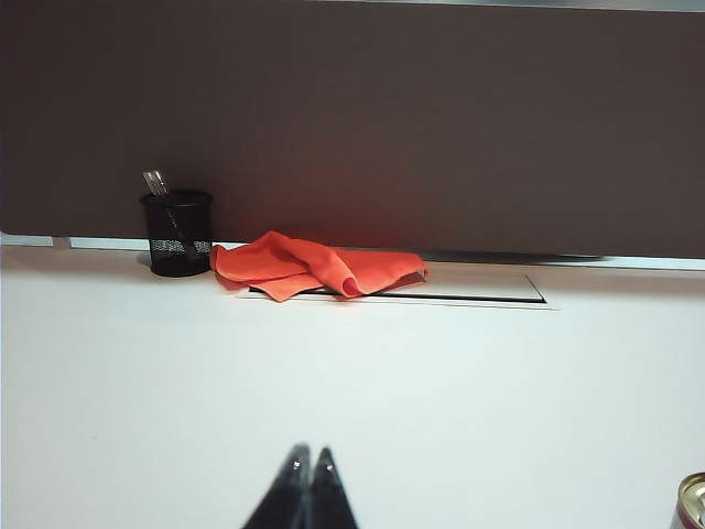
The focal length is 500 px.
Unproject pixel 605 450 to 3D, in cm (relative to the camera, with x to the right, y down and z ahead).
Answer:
(18.2, 13.8, 37.6)

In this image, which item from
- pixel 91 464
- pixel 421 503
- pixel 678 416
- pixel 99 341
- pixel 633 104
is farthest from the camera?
pixel 633 104

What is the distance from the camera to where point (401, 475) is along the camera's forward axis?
0.346 metres

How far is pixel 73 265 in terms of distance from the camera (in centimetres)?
69.4

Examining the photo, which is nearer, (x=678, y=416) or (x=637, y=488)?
(x=637, y=488)

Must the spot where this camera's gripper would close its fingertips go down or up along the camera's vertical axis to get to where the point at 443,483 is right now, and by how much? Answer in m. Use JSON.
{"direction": "down", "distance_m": 0.109}

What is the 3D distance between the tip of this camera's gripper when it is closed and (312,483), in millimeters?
266

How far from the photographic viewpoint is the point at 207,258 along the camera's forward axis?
69.3cm

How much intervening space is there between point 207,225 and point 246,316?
0.622ft

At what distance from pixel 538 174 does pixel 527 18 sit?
19.4cm

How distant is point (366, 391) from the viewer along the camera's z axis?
43.6 centimetres

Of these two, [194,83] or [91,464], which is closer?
[91,464]

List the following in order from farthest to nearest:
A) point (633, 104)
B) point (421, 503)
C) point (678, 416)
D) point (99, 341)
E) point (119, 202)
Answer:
point (119, 202) → point (633, 104) → point (99, 341) → point (678, 416) → point (421, 503)

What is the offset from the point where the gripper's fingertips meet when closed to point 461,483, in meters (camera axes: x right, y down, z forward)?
(0.076, 0.109, 0.246)

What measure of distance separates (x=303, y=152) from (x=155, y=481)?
45.4 centimetres

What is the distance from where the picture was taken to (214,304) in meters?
0.588

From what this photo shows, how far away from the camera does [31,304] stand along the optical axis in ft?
1.887

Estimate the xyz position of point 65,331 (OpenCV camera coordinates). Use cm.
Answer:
(-30.7, 6.8, 52.1)

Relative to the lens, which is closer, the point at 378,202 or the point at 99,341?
the point at 99,341

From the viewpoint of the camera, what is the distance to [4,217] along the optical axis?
72.7 centimetres

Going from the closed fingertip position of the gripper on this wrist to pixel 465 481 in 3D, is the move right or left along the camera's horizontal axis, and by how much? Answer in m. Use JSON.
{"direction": "right", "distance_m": 0.080}

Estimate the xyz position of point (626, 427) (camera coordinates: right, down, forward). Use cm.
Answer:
(21.1, 12.9, 40.2)

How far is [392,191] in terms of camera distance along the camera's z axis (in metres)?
0.693

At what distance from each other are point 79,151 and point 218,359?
404 mm

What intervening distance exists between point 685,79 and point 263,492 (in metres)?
0.671

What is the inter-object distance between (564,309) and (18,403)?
22.16 inches

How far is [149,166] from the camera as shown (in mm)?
690
